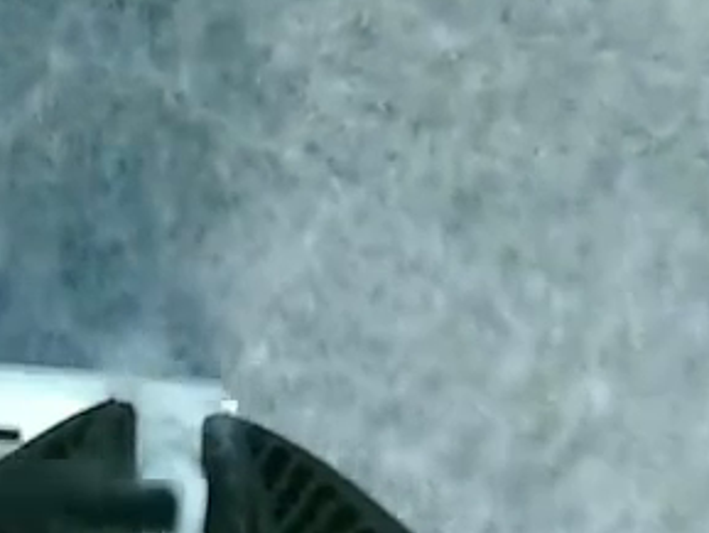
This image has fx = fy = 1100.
true distance the point at (300, 345) to the point at (482, 526): 3 cm
depth at the point at (87, 335): 13 cm
the point at (482, 526) depth (from camera): 14 cm
the point at (300, 345) depth from viewpoint: 13 cm
Euclidean the point at (123, 13)–the point at (87, 335): 4 cm
range to the point at (123, 13): 12 cm
